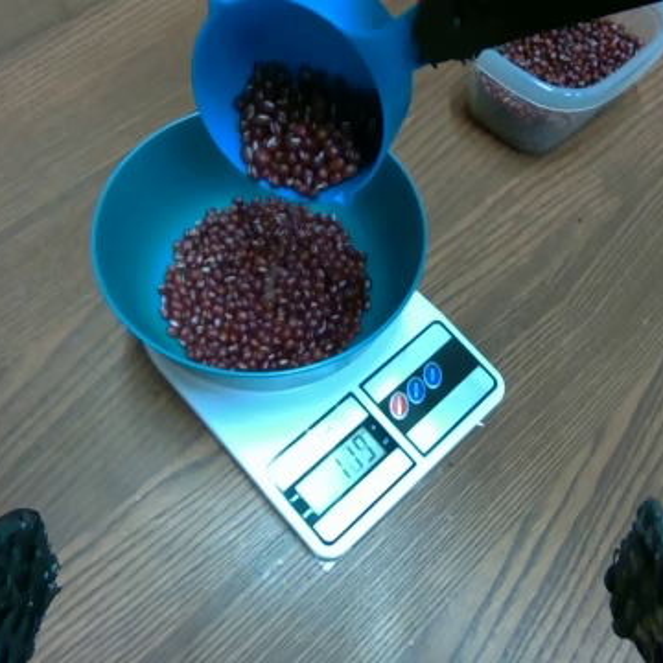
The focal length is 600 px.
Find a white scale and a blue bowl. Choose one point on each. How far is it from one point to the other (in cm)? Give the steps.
White scale: at (336, 441), depth ≈ 33.8 cm
Blue bowl: at (177, 181), depth ≈ 34.6 cm
Gap in the image plane ≈ 17.5 cm
Depth gap = 34.6 - 33.8 = 0.8 cm
Distance = √(gap in the image plane² + depth gap²) = √(17.5² + 0.8²) = 17.5 cm
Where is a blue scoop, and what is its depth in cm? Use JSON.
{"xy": [339, 37], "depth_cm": 21.8}
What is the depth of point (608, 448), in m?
0.365
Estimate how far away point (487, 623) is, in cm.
31.7
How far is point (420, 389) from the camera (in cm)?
35.6
